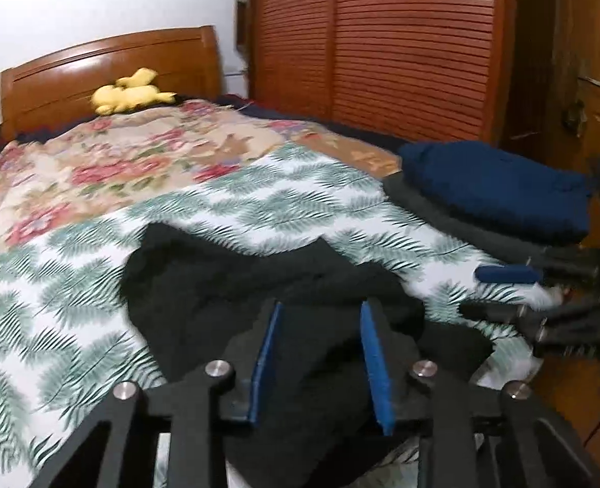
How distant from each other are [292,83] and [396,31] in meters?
0.676

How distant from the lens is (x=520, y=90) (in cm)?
65.4

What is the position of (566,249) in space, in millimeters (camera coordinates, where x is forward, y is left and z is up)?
(205, -236, -8)

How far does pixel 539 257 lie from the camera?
0.209m

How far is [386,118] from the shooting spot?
99.1 centimetres

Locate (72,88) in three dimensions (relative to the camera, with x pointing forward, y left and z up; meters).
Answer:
(1.296, 1.346, 0.863)

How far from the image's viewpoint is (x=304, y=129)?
948 millimetres

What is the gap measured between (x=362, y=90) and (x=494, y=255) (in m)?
0.842

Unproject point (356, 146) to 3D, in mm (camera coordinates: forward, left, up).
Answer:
(825, -152, 267)

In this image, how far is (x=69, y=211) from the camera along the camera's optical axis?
65.7 centimetres

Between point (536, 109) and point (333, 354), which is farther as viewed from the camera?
point (536, 109)

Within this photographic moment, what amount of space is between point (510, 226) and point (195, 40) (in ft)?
6.743

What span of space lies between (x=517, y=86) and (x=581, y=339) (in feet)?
2.731

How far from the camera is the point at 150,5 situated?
1395 millimetres

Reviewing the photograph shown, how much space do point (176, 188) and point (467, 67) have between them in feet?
2.774

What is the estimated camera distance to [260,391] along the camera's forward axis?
0.260ft

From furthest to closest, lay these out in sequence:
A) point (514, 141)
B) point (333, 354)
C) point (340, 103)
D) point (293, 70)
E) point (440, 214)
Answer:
point (293, 70)
point (340, 103)
point (514, 141)
point (440, 214)
point (333, 354)

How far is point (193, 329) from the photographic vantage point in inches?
9.18

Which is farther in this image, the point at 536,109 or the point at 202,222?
the point at 536,109

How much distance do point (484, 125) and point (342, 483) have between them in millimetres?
857

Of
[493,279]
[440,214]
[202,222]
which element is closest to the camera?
[493,279]

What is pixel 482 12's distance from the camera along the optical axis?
0.554 metres
